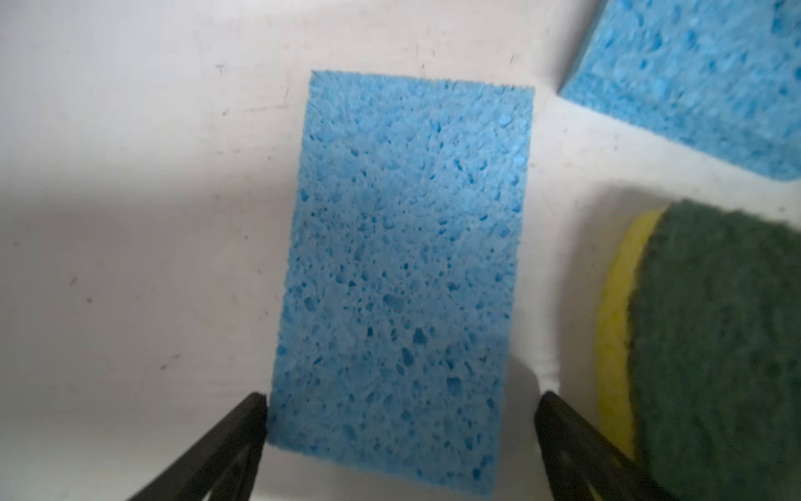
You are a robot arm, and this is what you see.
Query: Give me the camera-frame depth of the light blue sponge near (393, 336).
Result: 3.5 inches
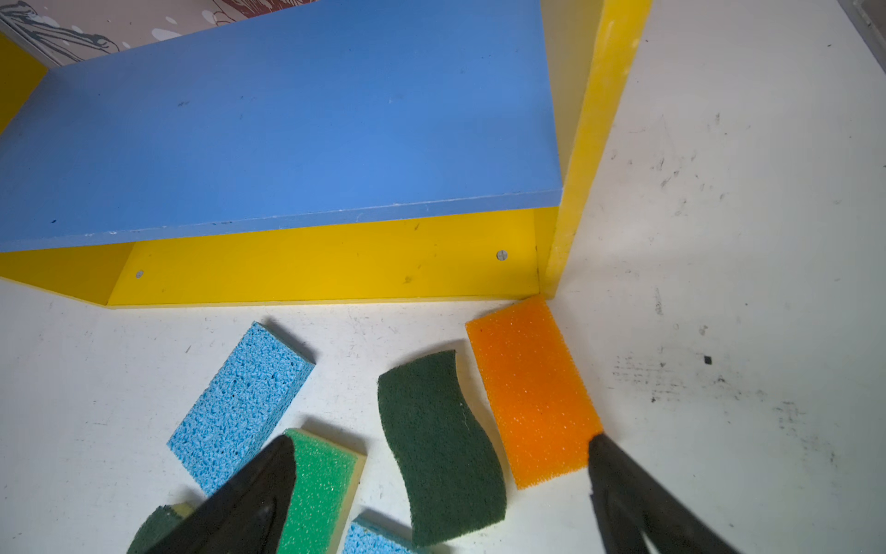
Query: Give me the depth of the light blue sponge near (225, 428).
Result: 10.6 inches
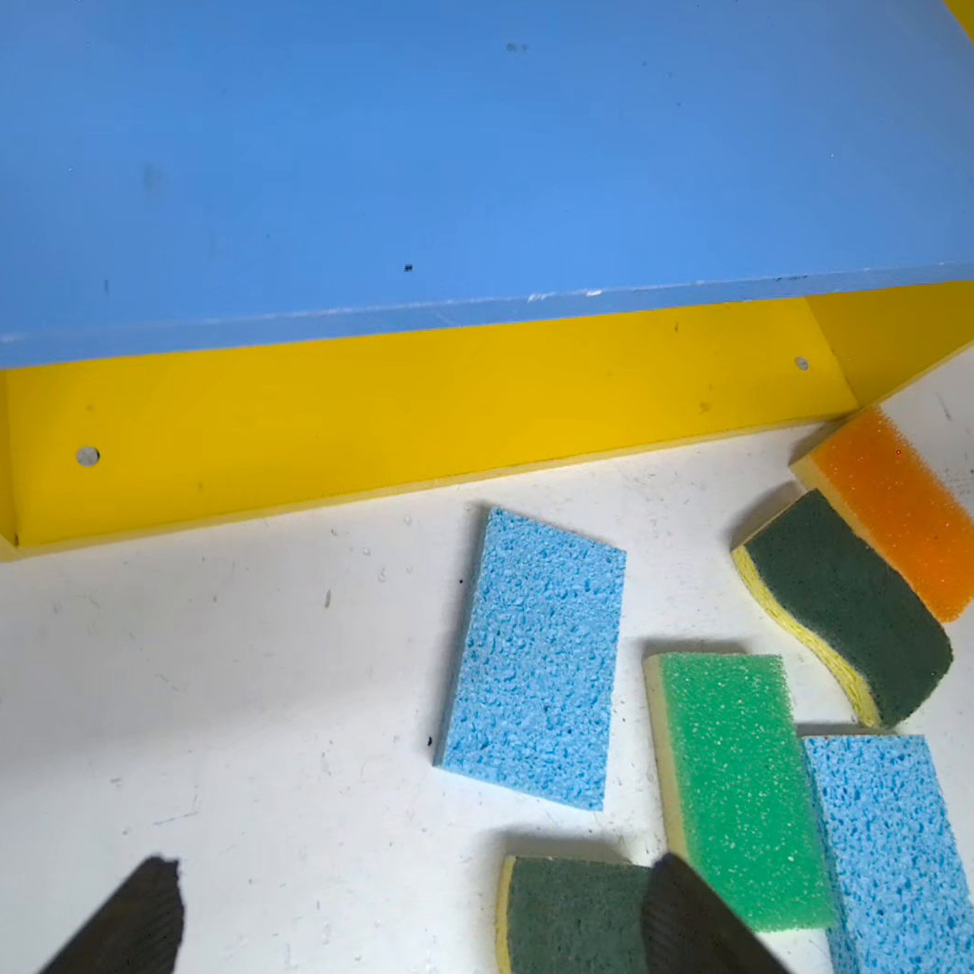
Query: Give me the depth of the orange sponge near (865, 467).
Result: 14.9 inches
